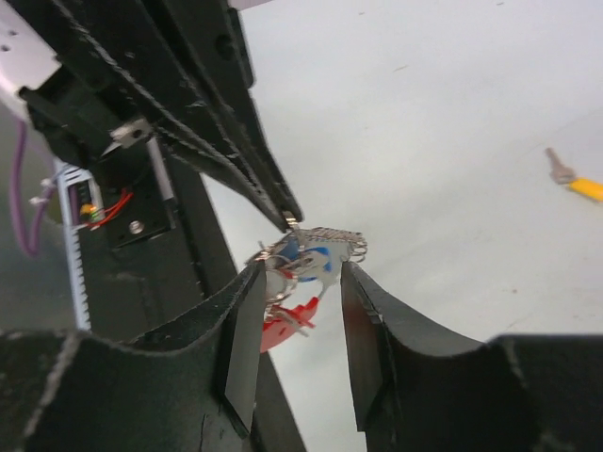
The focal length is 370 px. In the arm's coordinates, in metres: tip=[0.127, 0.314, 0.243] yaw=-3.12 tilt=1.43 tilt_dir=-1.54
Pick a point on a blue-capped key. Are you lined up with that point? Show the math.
Blue-capped key: pixel (316, 259)
Where the gripper would land if lowered vertically: (322, 369)
Gap right in the picture ≈ 0.004 m
Gap up in the picture ≈ 0.019 m
Picture right, in the arm's axes = (cos(yaw), sin(yaw)) = (cos(-3.12), sin(-3.12)) = (-1.000, -0.022)
Picture up, in the arm's axes = (-sin(yaw), cos(yaw)) = (0.022, -1.000)
Move = gap right × picture right + gap up × picture up = 0.004 × (-1.000, -0.022) + 0.019 × (0.022, -1.000) = (-0.004, -0.019) m
New position = tip + move = (0.127, 0.314) + (-0.004, -0.019) = (0.123, 0.295) m
Distance to move = √((-0.004)² + (-0.019)²) = 0.019 m
Lined up (within 0.02 m)? 0.019 < 0.02, so yes
